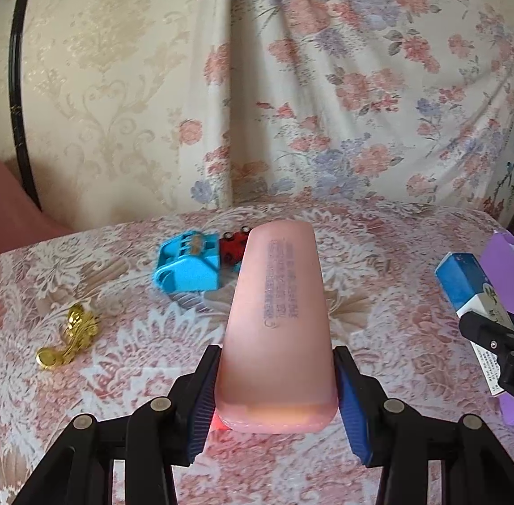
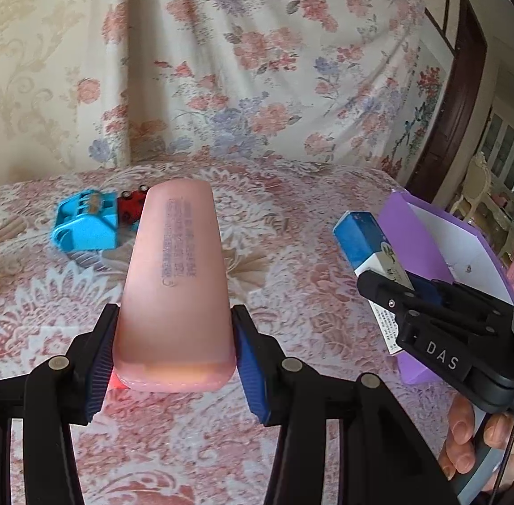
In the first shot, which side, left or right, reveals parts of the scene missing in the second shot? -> left
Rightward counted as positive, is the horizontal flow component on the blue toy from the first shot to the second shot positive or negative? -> negative
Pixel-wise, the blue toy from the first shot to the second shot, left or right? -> left
